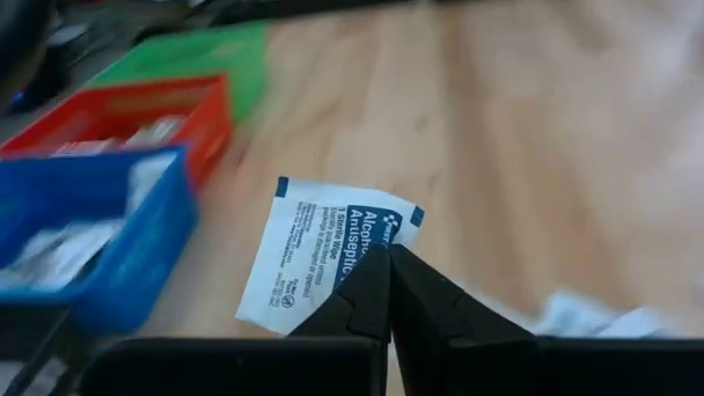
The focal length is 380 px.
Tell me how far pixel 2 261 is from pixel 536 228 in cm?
35.4

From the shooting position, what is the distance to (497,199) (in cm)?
24.0

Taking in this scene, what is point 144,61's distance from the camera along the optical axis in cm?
42.0

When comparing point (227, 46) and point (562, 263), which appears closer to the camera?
point (562, 263)

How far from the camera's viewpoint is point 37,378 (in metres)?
0.157

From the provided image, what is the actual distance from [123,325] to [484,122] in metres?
0.286

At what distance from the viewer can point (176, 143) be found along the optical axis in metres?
0.250

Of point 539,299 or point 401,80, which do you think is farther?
point 401,80

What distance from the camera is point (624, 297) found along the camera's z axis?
18.0 centimetres

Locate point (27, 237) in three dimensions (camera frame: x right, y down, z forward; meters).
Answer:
(-0.239, 0.029, 0.274)

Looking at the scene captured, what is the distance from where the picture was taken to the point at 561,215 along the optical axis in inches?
8.76

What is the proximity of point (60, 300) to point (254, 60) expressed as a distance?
0.281m

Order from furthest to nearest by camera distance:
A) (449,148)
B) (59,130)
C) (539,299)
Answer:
(59,130) > (449,148) > (539,299)

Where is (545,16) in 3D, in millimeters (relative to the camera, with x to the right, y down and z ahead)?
(229, -214, 437)

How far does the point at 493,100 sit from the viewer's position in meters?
0.325

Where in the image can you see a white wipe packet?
(327, 253)

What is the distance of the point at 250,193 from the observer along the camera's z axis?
28.6cm
